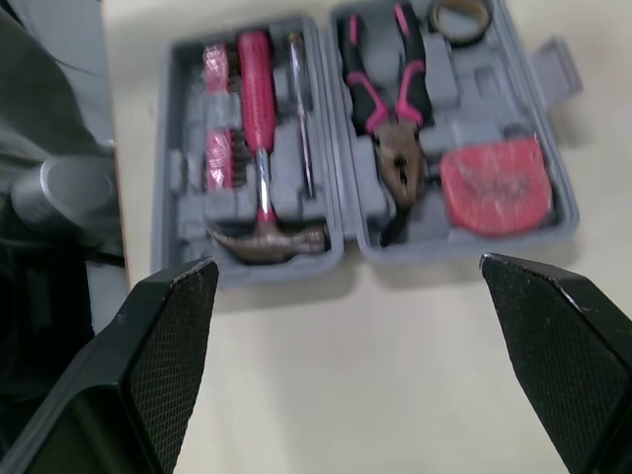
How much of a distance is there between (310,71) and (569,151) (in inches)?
6.90

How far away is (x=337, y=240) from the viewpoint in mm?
223

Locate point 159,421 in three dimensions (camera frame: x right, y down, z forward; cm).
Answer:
(-2.7, 3.1, 6.4)

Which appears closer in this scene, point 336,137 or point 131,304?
point 131,304

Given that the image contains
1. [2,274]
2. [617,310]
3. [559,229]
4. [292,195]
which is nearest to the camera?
[617,310]

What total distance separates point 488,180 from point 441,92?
0.232 feet

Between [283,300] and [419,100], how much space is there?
150 millimetres

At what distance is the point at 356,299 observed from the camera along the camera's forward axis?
0.223 meters

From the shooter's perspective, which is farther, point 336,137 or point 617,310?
point 336,137

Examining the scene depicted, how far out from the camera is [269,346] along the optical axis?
0.225 meters

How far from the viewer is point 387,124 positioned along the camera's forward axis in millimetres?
244

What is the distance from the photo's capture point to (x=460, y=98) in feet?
0.817

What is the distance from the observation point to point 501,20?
0.839 feet

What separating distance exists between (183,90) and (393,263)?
20.8cm

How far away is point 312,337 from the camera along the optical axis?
0.221 m

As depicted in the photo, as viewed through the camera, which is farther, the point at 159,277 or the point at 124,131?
the point at 124,131

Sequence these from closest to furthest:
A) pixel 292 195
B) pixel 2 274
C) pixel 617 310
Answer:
pixel 617 310 < pixel 292 195 < pixel 2 274

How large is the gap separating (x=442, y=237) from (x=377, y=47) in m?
0.148

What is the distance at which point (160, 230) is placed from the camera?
249mm

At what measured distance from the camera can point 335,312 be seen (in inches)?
8.79

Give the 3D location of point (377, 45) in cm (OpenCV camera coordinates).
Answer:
(4.3, -13.5, 27.3)

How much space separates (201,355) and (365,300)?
0.146 m

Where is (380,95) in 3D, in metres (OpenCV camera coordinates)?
(0.043, -0.095, 0.260)
